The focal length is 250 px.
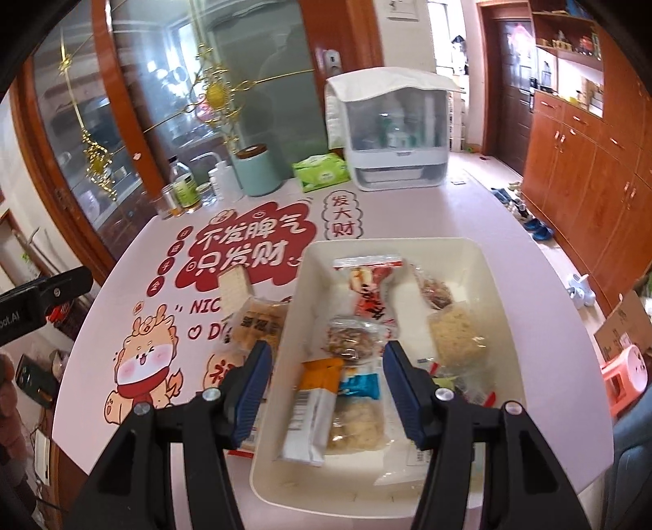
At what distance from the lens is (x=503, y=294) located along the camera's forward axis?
0.310 m

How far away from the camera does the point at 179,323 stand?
0.378 metres

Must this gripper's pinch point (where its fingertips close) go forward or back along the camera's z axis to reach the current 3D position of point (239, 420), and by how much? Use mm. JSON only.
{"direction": "back", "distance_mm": 62}

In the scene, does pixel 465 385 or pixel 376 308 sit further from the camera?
pixel 376 308

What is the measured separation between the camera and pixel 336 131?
0.548 meters

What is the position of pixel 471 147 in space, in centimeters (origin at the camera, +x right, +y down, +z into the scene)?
(177.0, -162.7, 234.8)

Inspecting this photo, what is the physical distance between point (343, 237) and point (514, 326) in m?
0.329

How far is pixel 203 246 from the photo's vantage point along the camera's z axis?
0.526 m

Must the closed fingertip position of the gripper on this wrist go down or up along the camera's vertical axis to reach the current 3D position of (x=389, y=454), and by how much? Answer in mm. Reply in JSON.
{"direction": "down", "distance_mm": 133}

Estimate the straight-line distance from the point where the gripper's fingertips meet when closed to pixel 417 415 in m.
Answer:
0.069

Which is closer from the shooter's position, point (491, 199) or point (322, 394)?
point (322, 394)

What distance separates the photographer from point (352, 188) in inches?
22.90

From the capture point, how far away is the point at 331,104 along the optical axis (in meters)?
0.495

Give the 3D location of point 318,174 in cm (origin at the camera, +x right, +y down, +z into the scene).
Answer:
(-2.1, -26.0, 57.4)

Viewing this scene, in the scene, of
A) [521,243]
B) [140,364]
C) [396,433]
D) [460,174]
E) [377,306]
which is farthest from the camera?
[460,174]

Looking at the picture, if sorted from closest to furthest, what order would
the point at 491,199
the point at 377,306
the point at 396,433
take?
1. the point at 396,433
2. the point at 377,306
3. the point at 491,199

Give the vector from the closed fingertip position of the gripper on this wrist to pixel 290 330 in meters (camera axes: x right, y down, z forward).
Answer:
(-0.038, 0.016, 0.123)

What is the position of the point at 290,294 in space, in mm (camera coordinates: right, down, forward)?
(-57, 22, 383)

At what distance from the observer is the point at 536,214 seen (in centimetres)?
137.5

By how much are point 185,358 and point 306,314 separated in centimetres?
21.4

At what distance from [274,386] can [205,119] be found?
728 mm

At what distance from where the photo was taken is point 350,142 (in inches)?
18.36

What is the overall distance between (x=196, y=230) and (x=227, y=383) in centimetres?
61.5

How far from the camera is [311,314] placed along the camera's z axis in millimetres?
313

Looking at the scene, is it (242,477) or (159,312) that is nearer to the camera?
(242,477)

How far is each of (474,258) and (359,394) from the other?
0.728 feet

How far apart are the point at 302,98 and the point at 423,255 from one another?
551 mm
